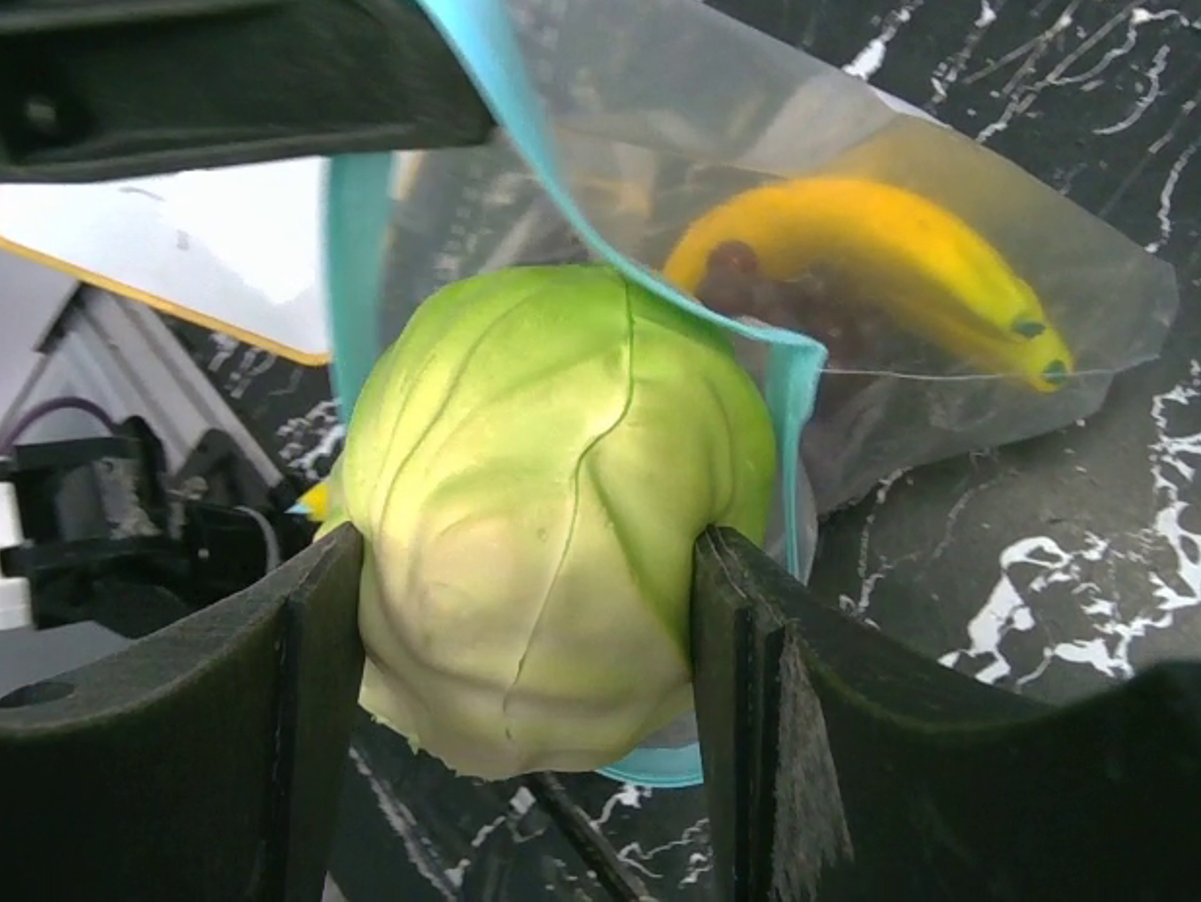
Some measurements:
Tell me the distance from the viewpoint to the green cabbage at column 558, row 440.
129 millimetres
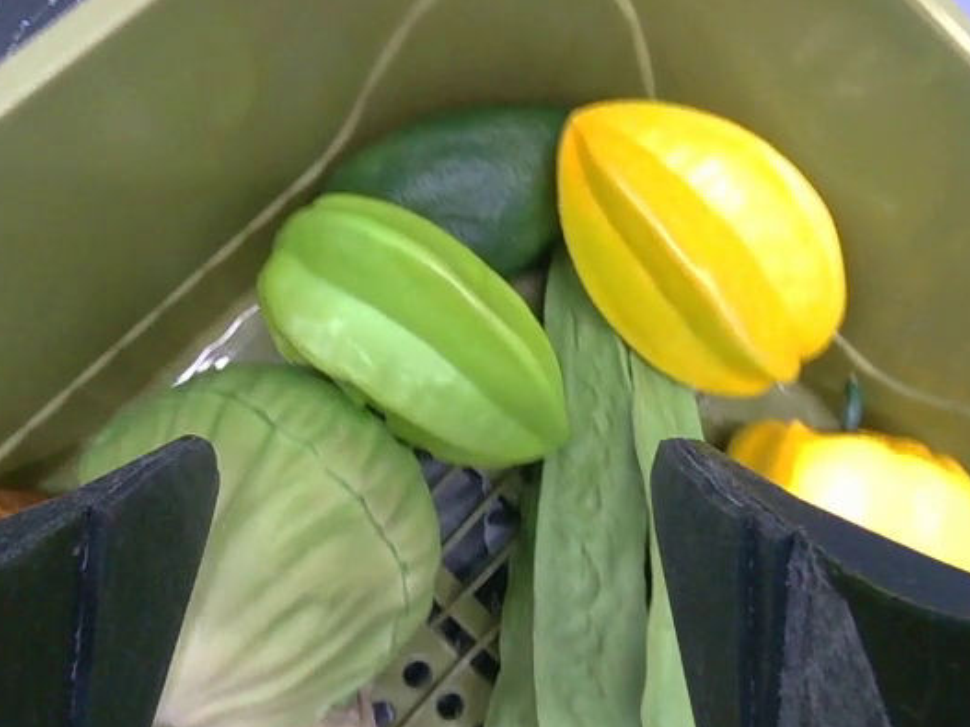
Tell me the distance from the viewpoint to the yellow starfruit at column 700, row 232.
207 millimetres
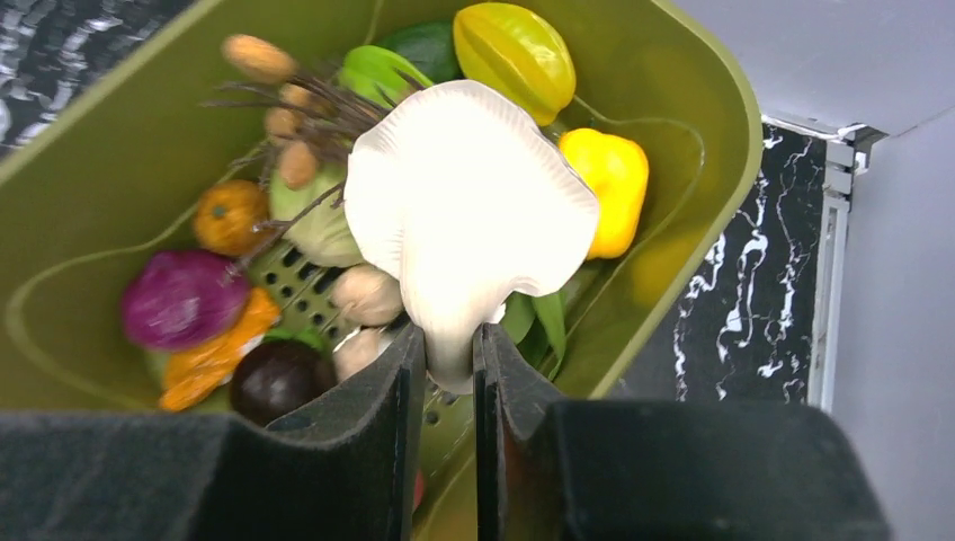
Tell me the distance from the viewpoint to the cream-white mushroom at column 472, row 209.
137 millimetres
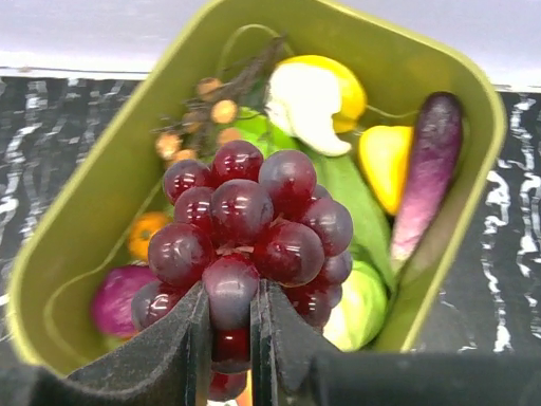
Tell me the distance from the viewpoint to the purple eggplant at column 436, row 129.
387 millimetres
